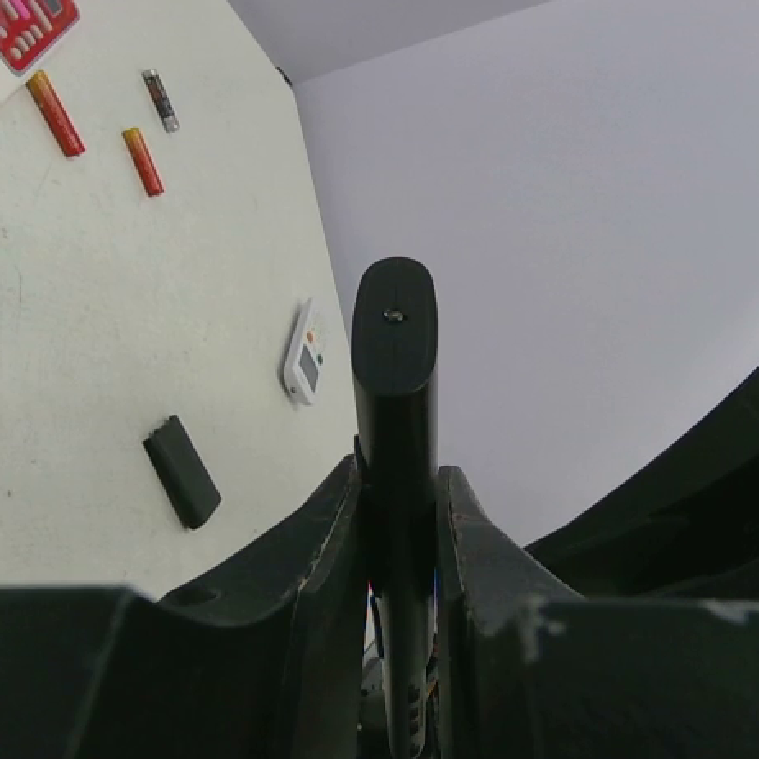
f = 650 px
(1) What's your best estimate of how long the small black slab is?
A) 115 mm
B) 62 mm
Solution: B
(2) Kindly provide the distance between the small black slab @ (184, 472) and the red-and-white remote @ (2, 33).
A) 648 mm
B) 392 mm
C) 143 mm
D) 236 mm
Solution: D
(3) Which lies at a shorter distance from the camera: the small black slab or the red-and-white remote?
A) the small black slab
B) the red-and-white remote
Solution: B
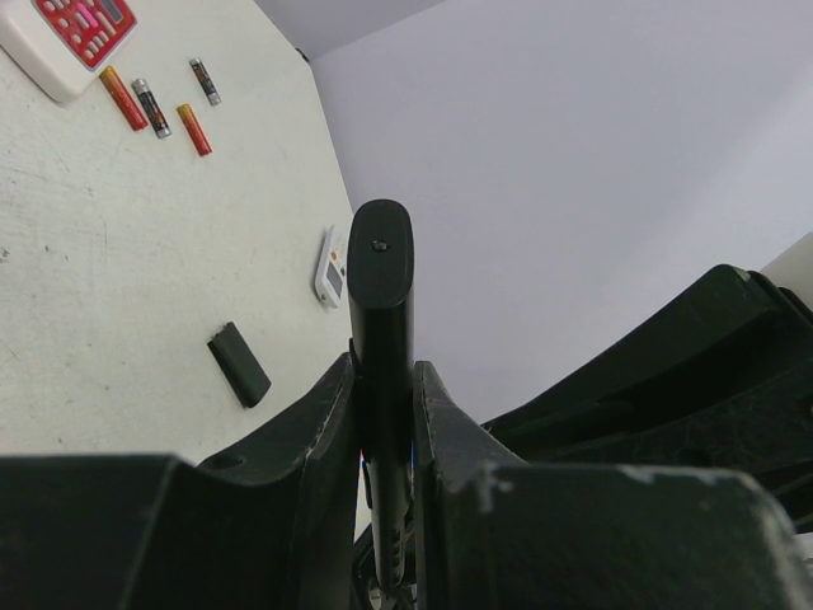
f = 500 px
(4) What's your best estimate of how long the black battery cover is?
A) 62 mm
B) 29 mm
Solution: A
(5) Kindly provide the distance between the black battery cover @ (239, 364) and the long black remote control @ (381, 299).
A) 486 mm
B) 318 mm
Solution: B
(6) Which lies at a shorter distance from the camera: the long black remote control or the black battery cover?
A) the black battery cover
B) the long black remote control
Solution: B
